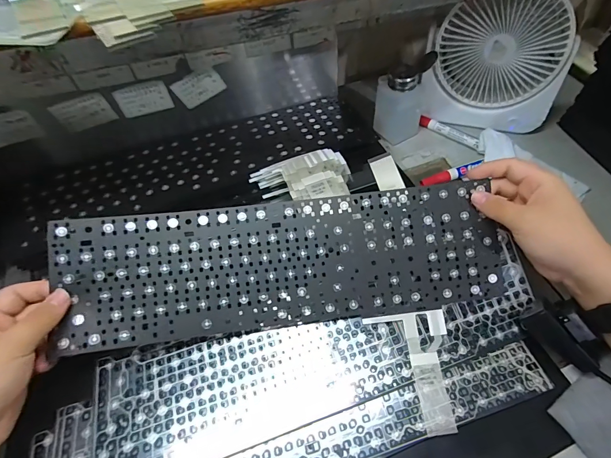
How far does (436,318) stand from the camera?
338 millimetres

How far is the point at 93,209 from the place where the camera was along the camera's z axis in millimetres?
448

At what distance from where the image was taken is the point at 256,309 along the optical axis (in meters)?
0.348

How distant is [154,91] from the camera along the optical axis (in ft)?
1.517

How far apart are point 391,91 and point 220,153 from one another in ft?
0.824

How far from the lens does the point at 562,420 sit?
11.06 inches

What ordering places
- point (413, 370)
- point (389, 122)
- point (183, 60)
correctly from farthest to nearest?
point (389, 122) → point (183, 60) → point (413, 370)

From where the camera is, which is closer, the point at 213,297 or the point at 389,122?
the point at 213,297

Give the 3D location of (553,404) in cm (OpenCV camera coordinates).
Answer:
(22.3, 15.8, 29.0)

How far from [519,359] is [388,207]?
0.639ft

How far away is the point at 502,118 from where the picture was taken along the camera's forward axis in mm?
504

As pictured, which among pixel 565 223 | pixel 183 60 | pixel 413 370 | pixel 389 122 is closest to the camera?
pixel 565 223

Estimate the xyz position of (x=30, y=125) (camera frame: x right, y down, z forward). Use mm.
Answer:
(-320, -122, 447)

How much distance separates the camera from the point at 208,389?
0.331 metres

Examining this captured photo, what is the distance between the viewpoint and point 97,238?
35.3cm

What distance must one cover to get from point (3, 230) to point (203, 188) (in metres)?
0.225

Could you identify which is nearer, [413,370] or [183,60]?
[413,370]

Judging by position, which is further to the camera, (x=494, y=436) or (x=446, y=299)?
(x=446, y=299)

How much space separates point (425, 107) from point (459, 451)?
465mm

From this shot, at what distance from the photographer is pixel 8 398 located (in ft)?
0.948

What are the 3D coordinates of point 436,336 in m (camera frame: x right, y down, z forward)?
(0.130, 0.107, 0.332)

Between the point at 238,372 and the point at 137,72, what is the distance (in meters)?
0.363

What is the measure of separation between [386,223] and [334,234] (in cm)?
5.5
